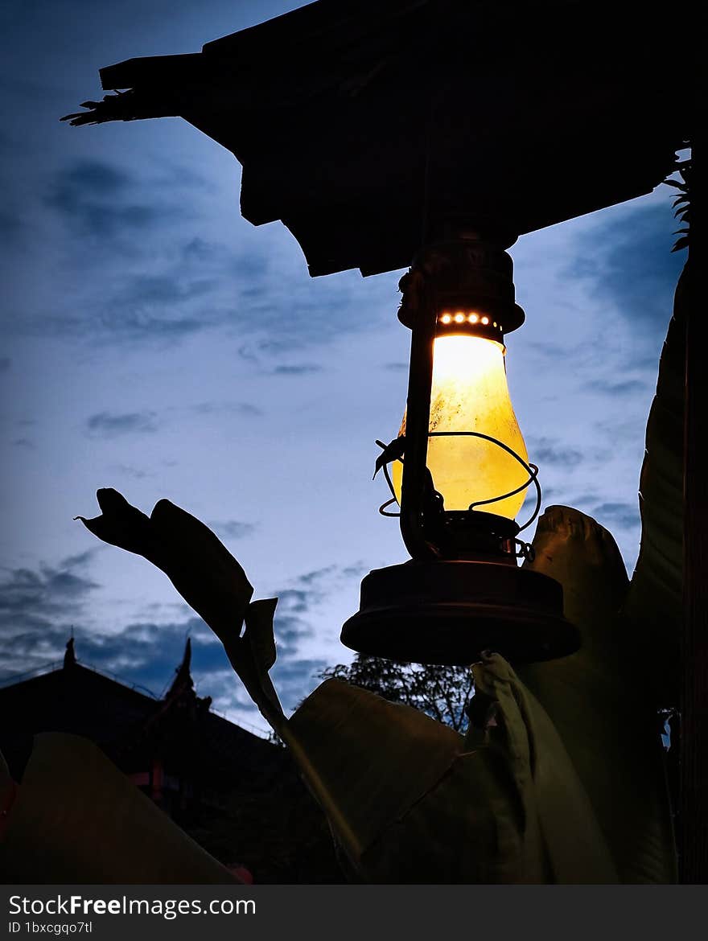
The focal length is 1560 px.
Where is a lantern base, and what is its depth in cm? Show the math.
Pixel: (460, 614)
Endpoints: (349, 618), (575, 627)
Size in the image = sqrt((575 - 349)^2 + (627 - 618)^2) = 226 px
Actual size ≈ 13.3 cm
Distance = focal length * actual size / size in the image = 1560 * 13.3 / 226 = 91.8 cm
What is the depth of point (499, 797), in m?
0.94
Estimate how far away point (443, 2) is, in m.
0.91
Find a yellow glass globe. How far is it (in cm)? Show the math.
Pixel: (471, 411)
Endpoints: (463, 334), (480, 509)
Size in the image = sqrt((480 - 463)^2 + (509 - 334)^2) = 176 px
Actual size ≈ 10.8 cm
Distance = focal length * actual size / size in the image = 1560 * 10.8 / 176 = 95.7 cm
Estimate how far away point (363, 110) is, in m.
1.01
